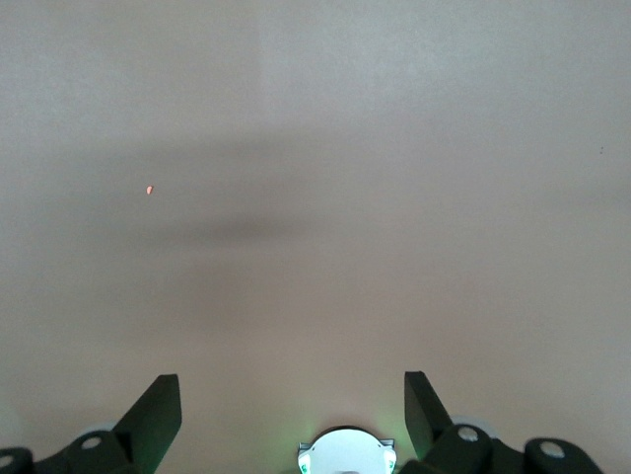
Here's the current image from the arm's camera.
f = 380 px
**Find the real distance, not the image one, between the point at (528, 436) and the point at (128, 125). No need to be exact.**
They're about 35 inches apart.

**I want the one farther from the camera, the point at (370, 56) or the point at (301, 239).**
The point at (301, 239) is further away.

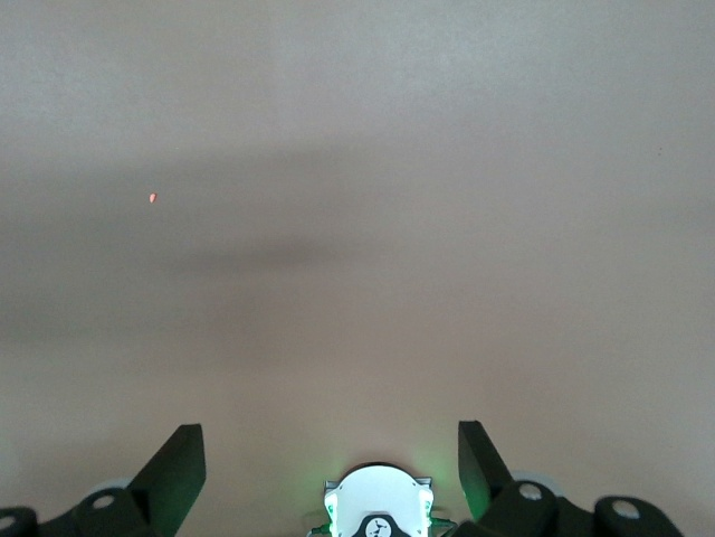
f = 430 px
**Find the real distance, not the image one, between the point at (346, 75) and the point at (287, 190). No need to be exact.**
They're about 6 inches apart.

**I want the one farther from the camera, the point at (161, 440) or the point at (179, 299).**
The point at (161, 440) is further away.

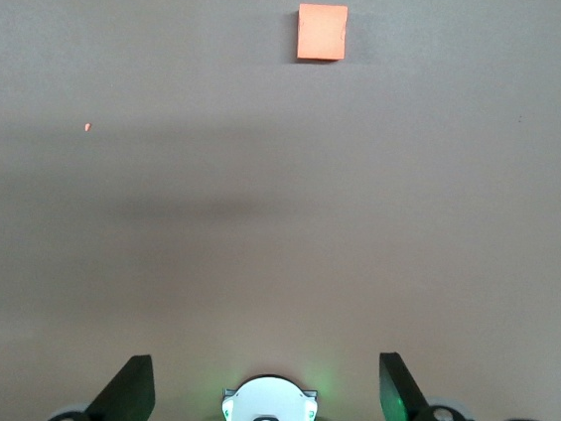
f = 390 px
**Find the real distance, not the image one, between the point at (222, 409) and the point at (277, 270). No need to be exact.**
They're about 12 inches apart.

